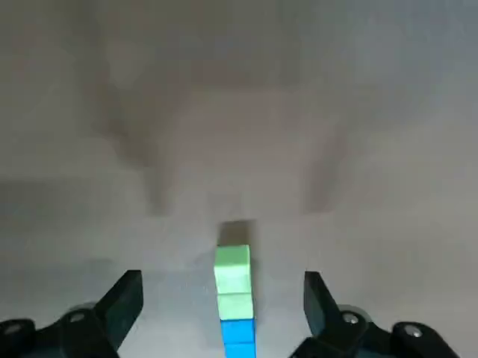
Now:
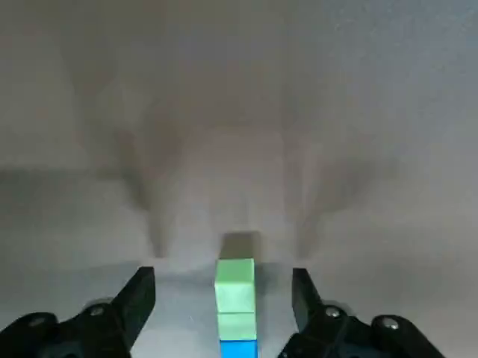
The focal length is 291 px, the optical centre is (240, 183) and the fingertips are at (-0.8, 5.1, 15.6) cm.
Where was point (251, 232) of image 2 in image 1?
[248, 220]
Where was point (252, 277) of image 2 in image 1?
[248, 261]
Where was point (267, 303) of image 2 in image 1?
[264, 281]
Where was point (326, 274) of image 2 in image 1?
[329, 261]
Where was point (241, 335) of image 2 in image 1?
[239, 314]
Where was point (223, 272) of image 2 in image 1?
[221, 257]
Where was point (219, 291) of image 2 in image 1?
[218, 275]
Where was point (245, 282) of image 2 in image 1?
[241, 266]
